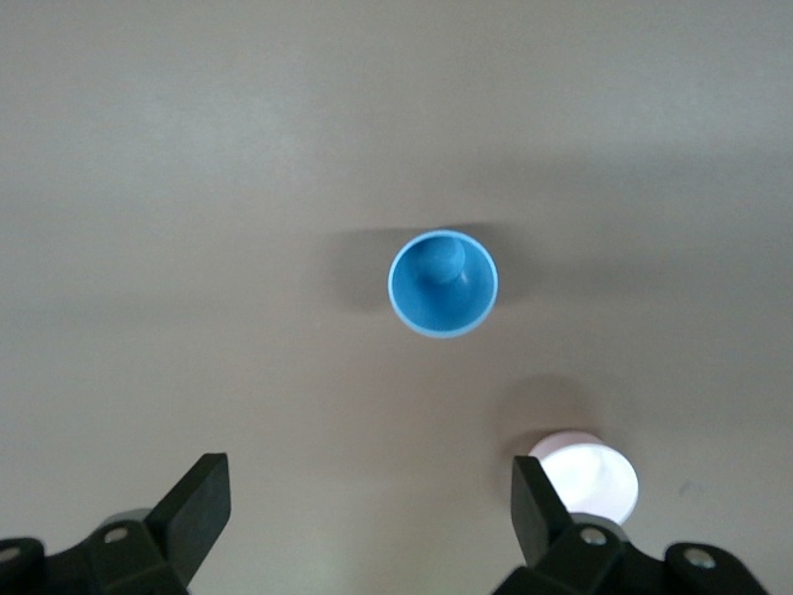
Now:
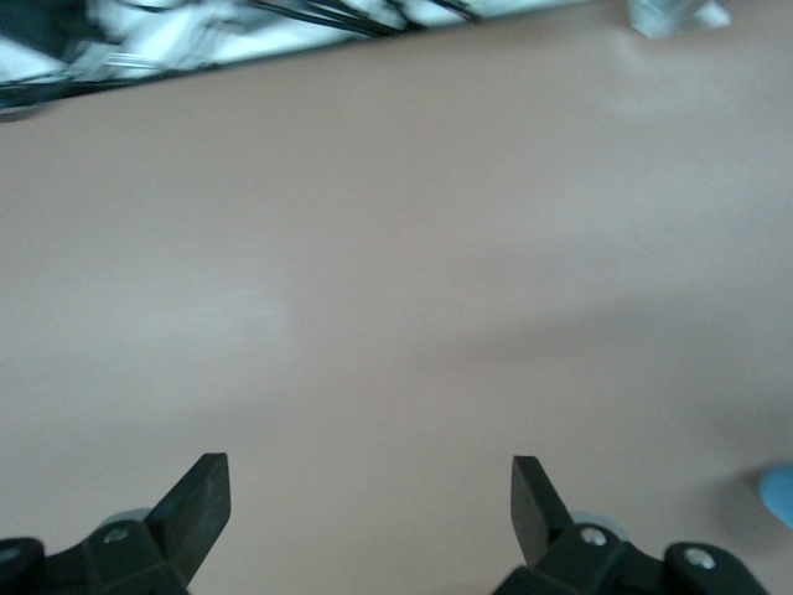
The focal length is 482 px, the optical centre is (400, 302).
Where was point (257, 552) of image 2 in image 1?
[367, 319]
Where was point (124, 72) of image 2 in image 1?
out of view
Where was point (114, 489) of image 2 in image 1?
[234, 237]
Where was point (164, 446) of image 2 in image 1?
[289, 201]
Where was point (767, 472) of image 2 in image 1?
out of view
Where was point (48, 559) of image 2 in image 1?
on the gripper
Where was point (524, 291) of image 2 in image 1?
[697, 95]
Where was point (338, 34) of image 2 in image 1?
out of view
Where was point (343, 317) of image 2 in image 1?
[500, 91]
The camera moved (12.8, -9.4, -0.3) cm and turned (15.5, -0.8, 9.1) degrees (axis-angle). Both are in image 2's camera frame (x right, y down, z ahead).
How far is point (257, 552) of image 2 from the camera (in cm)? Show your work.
Match in image 1: (367, 319)
Lens distortion: small
With the camera's turn undone = (367, 319) rotated by (-15.5, 0.8, -9.1) degrees = (386, 458)
Disparity in x = 386 - 257 = 129 px
Pixels from centre = 386 - 400 = -14 px
Depth = (focal length * move right - pixels from centre * move ahead) / disparity = (482 * 12.8 - (-14) * (-0.3)) / 129 = (6169.6 - 4.2) / 129 = 6165.4 / 129 = 47.8 cm
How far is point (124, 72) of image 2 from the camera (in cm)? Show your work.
Match in image 1: out of view, so can't triangulate
Depth ~ 45.4 cm
